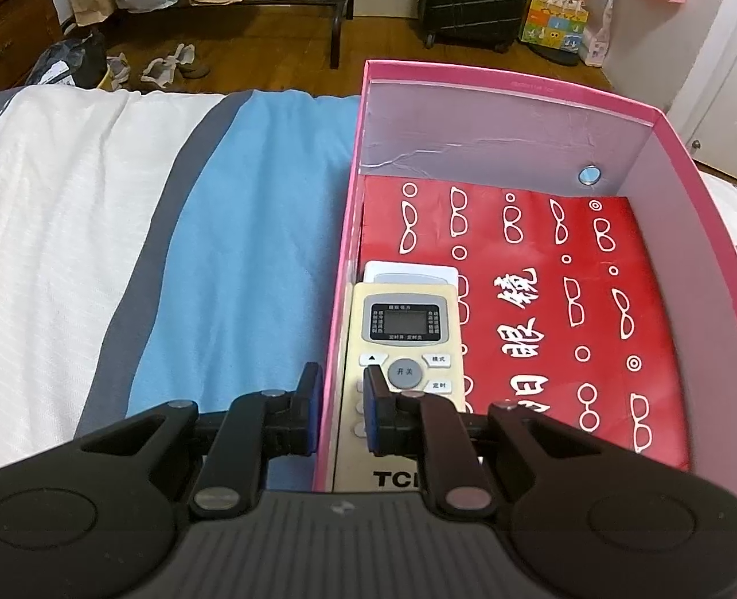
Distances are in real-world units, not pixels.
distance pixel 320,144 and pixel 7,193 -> 29.9 cm
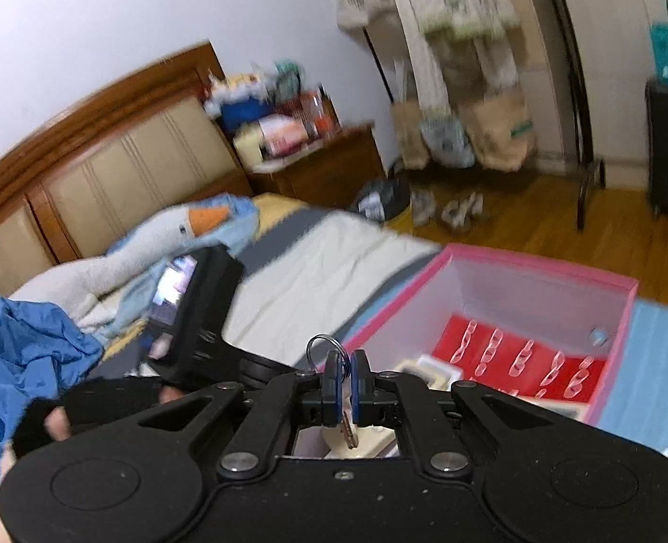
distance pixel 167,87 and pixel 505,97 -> 130.5 cm
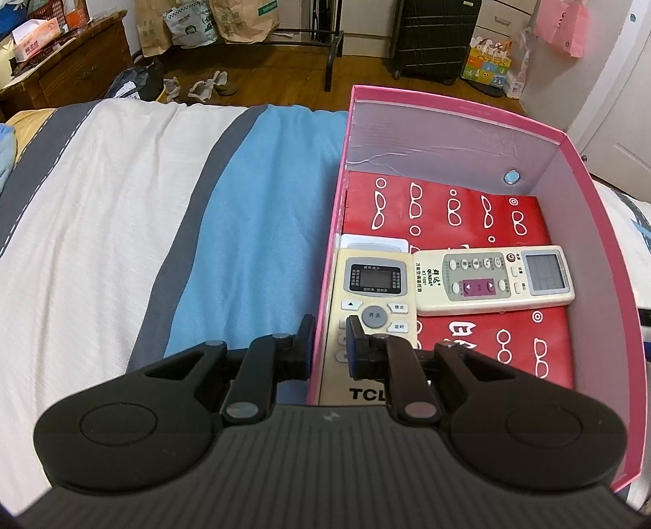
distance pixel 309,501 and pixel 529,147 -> 30.0 cm
